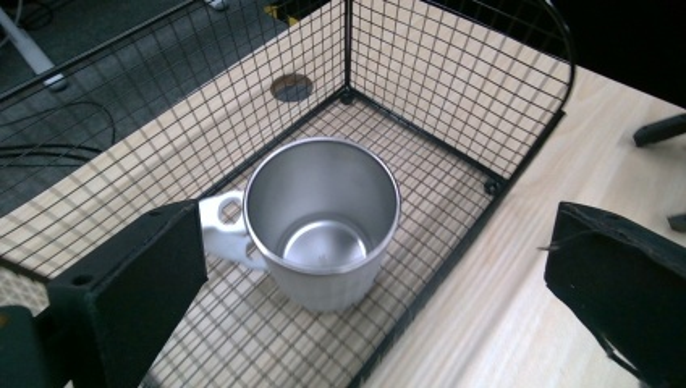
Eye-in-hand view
Depth estimate for the steel mug, please. Roughly is fine. Write not visible for anything that's not in the picture. 30 cm.
